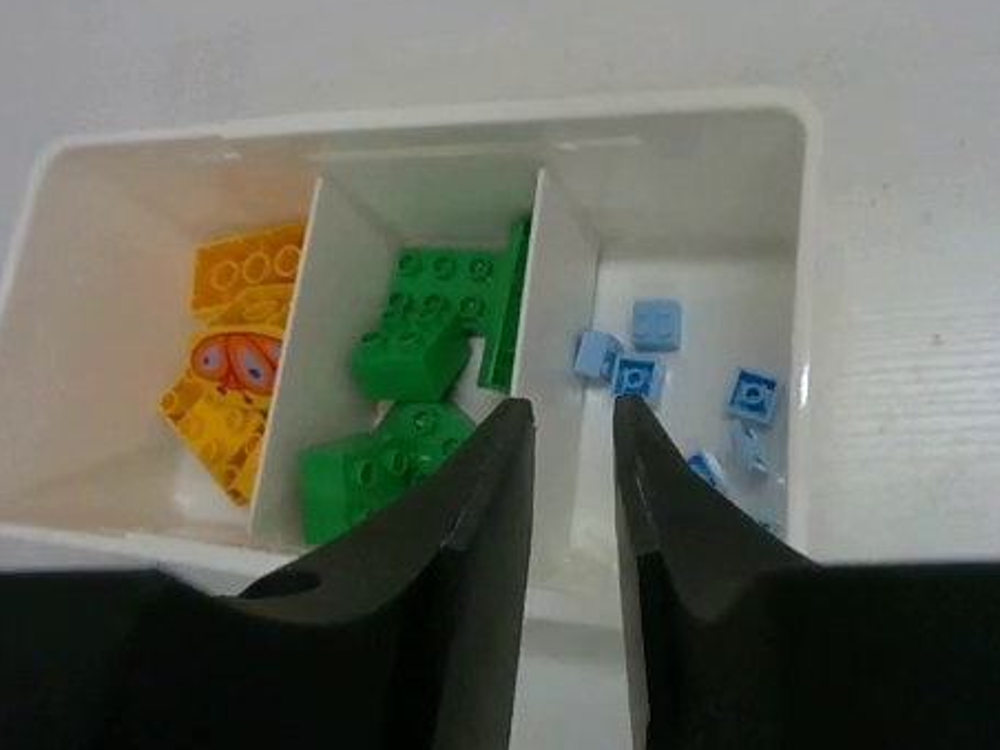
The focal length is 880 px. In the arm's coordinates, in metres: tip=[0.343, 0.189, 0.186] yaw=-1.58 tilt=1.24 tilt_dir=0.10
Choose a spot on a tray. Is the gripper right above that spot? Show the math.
Tray: at (423, 131)
Spot straight below the gripper: (738, 516)
Offset right in the picture ≈ -0.076 m
Offset up in the picture ≈ 0.112 m
Picture right, in the arm's axes = (cos(yaw), sin(yaw)) = (cos(-1.58), sin(-1.58)) = (-0.009, -1.000)
Picture up, in the arm's axes = (-sin(yaw), cos(yaw)) = (1.000, -0.009)
Move = offset right * picture right + offset up * picture up = -0.076 * (-0.009, -1.000) + 0.112 * (1.000, -0.009) = (0.113, 0.075) m
Goal = tip + move = (0.343, 0.189) + (0.113, 0.075) = (0.456, 0.264) m
Distance to move = sqrt(0.113^2 + 0.075^2) = 0.136 m
Lined up (within 0.02 m)? 0.136 >= 0.02, so no
